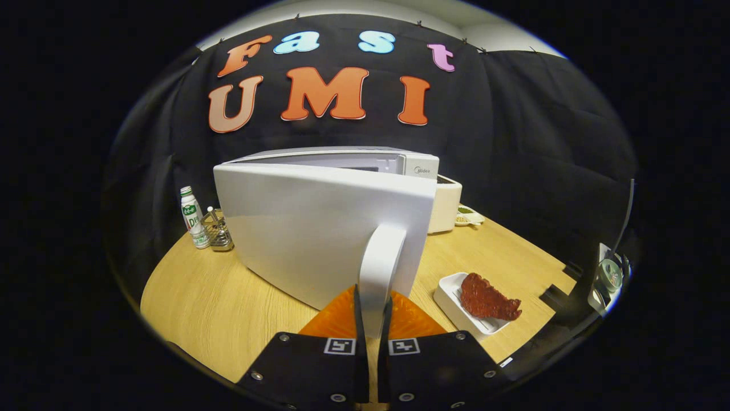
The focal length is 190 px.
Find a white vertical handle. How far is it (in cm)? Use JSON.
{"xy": [381, 268], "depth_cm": 10.5}
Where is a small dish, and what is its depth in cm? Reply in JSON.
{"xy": [470, 216], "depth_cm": 58.4}
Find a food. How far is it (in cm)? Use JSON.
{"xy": [485, 298], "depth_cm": 21.0}
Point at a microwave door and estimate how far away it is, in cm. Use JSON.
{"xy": [308, 228], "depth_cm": 15.2}
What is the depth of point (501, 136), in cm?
75.0
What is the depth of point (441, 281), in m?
0.27
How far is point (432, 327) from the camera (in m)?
0.08
